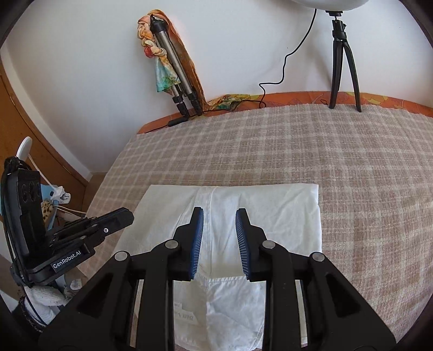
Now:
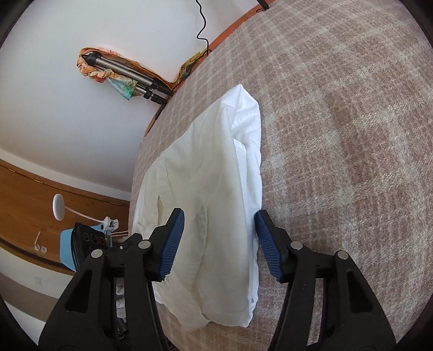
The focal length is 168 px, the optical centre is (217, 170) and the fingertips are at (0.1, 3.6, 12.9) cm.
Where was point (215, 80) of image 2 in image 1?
[269, 144]
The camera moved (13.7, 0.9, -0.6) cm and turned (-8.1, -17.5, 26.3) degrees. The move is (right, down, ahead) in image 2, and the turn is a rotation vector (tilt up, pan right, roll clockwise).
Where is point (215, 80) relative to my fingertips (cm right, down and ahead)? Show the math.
In image 1: (269, 144)
Lens distortion: significant, but it mostly cancels in the depth
Without the rotation = (269, 144) rotated by (8.1, 17.5, -26.3) degrees = (308, 76)
Disparity in x = 308 − 215 = 93 px
Pixels from centre = 308 − 217 = 91 px
Depth = (focal length × move right − pixels from centre × move ahead) ÷ disparity = (168 × 13.7 − 91 × (-0.6)) ÷ 93 = (2301.6 − (-54.6)) ÷ 93 = 2356.2 ÷ 93 = 25.3 cm
Right of the camera ≈ -0.4 cm
Down from the camera ≈ -15.2 cm
From the fingertips = (right, down, depth) − fingertips = (-0.4, -15.2, 25.3) − (0.1, 3.6, 12.9) = (-0.5, -18.8, 12.4) cm
Is that point where the fingertips would close? no
